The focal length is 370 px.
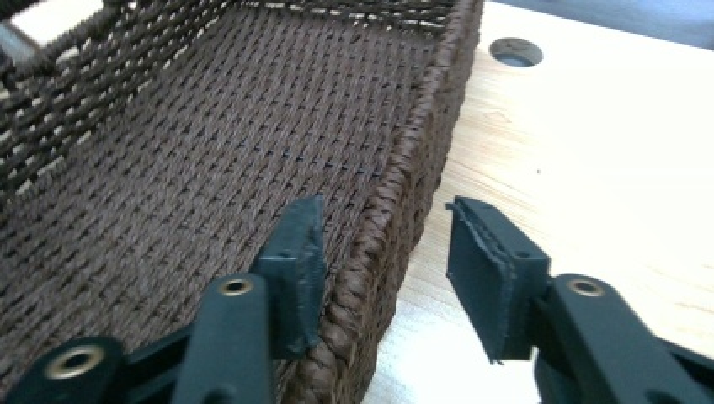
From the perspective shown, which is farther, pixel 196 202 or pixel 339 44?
pixel 339 44

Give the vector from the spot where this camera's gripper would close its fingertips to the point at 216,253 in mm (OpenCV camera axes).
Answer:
(-90, 23, 99)

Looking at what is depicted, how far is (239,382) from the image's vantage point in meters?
0.05

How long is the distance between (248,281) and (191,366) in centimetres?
2.0

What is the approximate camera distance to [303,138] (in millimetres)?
260

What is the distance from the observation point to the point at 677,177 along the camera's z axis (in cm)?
25.3

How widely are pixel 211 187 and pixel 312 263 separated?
0.601 ft

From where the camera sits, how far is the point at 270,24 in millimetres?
349

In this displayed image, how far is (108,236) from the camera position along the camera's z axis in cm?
22.4

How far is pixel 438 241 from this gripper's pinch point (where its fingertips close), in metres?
0.12

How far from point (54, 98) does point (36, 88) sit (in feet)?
0.04

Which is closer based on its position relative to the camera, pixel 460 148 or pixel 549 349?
pixel 549 349

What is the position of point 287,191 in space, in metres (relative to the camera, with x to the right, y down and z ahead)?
(-0.044, -0.007, 0.235)

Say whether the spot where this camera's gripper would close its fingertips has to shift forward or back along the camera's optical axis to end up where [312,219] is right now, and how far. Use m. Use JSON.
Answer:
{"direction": "back", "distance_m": 0.024}

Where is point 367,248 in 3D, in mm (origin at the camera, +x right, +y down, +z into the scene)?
(3, 12, 95)

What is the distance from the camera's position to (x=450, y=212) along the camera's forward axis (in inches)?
9.48

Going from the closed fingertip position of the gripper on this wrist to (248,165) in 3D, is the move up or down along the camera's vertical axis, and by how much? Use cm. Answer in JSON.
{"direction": "up", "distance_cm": 3.1}

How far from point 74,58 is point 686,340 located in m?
0.41

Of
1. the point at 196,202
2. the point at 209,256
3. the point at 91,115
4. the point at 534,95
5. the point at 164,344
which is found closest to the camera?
the point at 164,344

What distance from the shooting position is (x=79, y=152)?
0.27 m

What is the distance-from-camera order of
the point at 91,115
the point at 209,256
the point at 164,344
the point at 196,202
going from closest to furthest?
the point at 164,344, the point at 209,256, the point at 196,202, the point at 91,115

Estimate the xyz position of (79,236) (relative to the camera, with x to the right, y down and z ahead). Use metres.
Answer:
(-0.171, 0.022, 0.225)

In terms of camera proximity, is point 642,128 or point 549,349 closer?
point 549,349

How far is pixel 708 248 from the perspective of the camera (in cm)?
22.1

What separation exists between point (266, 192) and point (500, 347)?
185mm

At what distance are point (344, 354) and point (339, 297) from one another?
0.042ft

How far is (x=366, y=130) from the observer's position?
261 millimetres
